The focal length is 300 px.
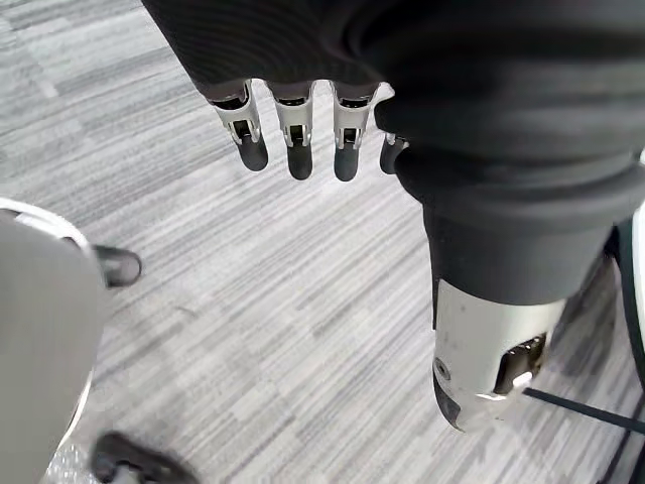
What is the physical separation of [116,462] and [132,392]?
0.10m

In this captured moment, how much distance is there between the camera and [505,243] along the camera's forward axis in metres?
0.06

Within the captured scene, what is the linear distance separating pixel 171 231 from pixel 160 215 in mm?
32

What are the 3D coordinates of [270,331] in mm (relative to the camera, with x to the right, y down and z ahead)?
(-118, 151, 579)

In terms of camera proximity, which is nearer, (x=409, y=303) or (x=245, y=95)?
(x=245, y=95)

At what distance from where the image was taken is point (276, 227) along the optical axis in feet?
1.97

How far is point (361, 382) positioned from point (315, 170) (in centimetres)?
46.0

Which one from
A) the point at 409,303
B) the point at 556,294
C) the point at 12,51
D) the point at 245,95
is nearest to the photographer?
the point at 556,294

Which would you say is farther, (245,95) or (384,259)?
(384,259)

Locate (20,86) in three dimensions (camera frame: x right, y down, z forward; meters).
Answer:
(-0.472, -0.251, 0.452)

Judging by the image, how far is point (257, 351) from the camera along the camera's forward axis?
1.857ft

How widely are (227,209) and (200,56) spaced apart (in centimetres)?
50.5

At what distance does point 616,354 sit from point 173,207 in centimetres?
141.7

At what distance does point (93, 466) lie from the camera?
45.3 cm

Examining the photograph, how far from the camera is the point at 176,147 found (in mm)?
537

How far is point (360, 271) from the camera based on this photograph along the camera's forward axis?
670mm

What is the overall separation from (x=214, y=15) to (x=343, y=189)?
1.996ft

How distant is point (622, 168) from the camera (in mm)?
54

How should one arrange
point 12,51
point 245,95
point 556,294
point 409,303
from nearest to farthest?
point 556,294 → point 245,95 → point 12,51 → point 409,303

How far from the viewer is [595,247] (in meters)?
0.06

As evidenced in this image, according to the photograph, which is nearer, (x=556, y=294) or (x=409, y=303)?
(x=556, y=294)

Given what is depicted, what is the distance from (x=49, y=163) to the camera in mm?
463

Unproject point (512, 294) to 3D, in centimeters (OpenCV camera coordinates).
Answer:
(4.0, 1.0, 6.8)
